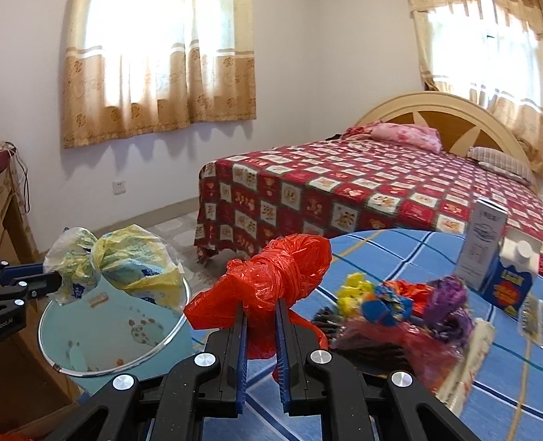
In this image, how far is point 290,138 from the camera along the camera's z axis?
2765 millimetres

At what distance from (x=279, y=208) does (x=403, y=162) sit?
0.796m

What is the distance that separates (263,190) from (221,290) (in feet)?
2.753

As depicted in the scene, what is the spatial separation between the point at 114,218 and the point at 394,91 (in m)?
2.704

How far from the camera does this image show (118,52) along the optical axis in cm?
119.9

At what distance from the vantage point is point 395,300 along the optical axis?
175 millimetres

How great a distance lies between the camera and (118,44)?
1177 millimetres

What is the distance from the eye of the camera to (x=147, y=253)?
0.201 m

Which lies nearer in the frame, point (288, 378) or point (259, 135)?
point (288, 378)

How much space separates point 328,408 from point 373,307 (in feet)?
0.464

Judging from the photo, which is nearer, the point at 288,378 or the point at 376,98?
the point at 288,378

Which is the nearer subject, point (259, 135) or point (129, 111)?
point (129, 111)

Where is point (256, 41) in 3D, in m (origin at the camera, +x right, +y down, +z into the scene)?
(-0.108, -1.645, 2.020)

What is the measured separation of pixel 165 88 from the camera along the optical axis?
5.061ft

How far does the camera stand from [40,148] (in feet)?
3.529

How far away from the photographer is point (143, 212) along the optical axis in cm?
179.0

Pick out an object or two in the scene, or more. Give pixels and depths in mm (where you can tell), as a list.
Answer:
- red bag (274, 274): 124 mm
- table (519, 390)

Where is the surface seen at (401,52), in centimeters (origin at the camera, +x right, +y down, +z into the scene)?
(129.7, -168.5, 200.4)
